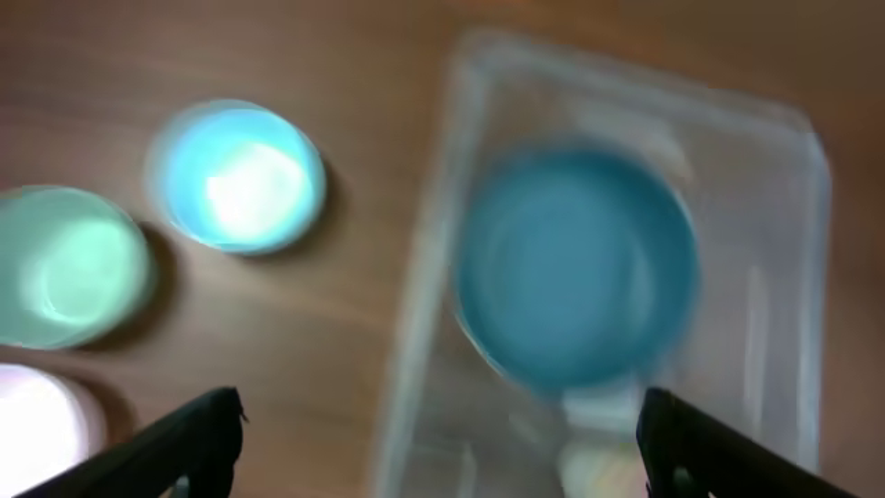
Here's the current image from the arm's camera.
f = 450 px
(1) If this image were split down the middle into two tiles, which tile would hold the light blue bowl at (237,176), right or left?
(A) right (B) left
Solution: (B) left
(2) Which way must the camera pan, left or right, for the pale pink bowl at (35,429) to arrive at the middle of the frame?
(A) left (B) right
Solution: (A) left
